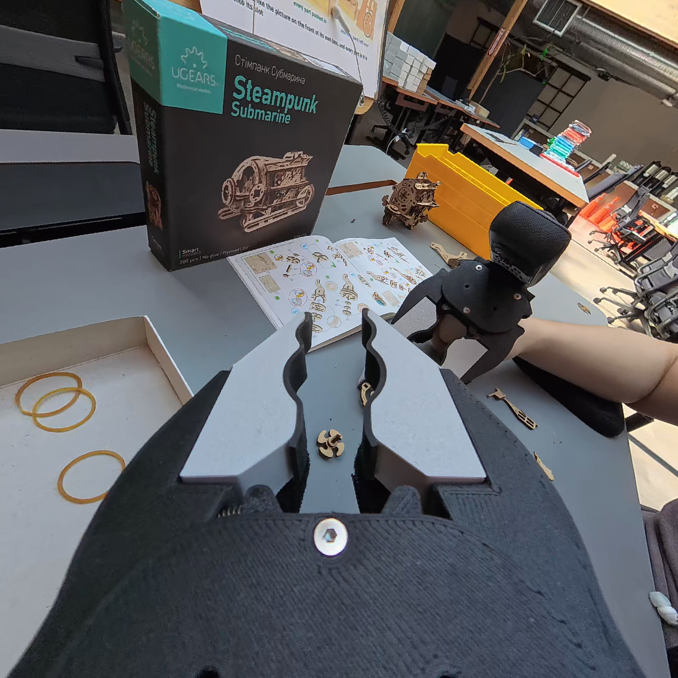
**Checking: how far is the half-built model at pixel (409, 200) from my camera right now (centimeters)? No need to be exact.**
Looks like 49 cm.

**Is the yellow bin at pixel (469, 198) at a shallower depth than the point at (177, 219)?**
nope

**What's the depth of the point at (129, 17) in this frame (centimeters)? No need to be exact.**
Its depth is about 16 cm.

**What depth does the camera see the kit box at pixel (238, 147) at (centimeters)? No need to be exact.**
About 22 cm from the camera.

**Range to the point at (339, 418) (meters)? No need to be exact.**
That's 0.24 m.

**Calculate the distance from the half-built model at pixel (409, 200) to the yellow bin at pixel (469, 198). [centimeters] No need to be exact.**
Straight line: 15 cm.

